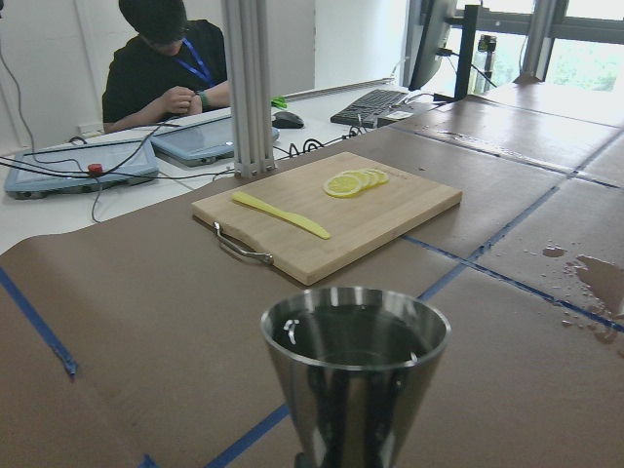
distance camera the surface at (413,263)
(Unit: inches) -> Roughly 21.4 inches.
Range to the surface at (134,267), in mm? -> It's roughly 526 millimeters from the lens.
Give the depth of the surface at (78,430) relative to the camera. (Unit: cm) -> Looks like 34.0 centimeters.
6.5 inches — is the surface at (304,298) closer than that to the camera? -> Nope.
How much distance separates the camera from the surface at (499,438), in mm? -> About 341 millimeters from the camera.
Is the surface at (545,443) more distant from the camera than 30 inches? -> Nope.
